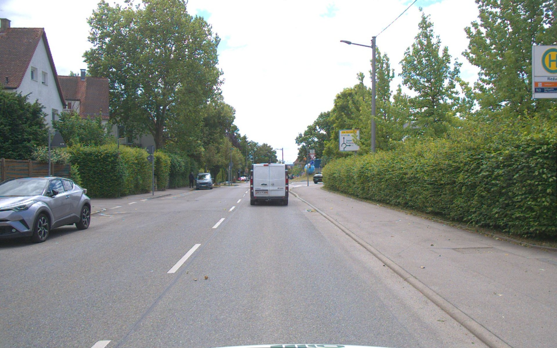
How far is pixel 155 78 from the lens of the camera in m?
56.9

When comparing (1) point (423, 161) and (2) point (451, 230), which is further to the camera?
(1) point (423, 161)

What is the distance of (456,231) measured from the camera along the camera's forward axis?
11143 millimetres

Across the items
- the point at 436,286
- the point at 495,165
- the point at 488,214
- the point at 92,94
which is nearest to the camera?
the point at 436,286

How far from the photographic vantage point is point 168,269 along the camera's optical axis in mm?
7311

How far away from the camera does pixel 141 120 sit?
55.8 meters

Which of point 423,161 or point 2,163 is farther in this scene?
point 2,163

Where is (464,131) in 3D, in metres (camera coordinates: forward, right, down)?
(12.84, 4.98, -1.03)

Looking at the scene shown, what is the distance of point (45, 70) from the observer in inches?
1411

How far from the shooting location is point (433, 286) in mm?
6110

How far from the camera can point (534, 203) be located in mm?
9022

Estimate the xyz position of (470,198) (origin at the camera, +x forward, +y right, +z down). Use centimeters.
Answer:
(1203, 482, 67)

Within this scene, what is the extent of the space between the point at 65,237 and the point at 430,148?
1141 cm

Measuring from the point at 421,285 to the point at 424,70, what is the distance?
56.8ft

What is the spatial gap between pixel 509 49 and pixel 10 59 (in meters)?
32.9

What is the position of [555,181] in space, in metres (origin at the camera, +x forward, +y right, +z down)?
(8.77, 5.11, 0.18)

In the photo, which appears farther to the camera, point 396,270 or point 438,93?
point 438,93

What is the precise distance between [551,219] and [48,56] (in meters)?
36.8

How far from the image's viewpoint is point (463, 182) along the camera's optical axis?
1221cm

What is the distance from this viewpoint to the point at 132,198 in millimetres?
28254

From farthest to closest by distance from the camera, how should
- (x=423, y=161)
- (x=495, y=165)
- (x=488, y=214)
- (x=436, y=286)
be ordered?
(x=423, y=161) → (x=488, y=214) → (x=495, y=165) → (x=436, y=286)

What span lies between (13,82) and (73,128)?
183 inches

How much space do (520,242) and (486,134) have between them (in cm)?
263
